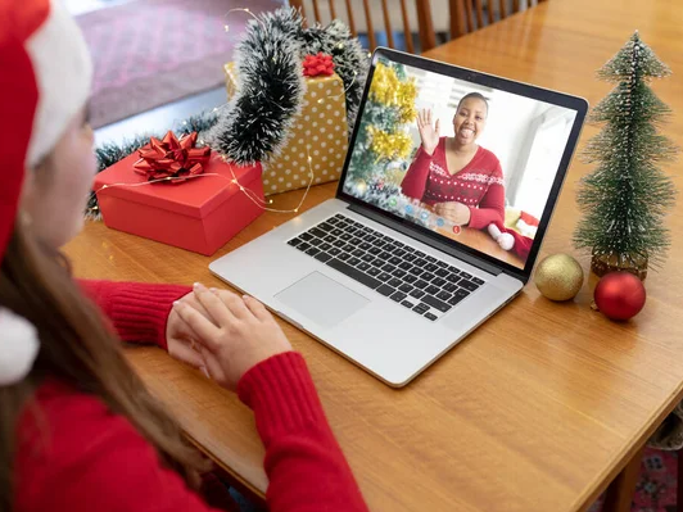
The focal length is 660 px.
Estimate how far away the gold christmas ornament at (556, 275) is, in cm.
80.4
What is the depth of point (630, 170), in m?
0.804
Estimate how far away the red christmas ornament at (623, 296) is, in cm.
76.3
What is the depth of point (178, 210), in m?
0.941
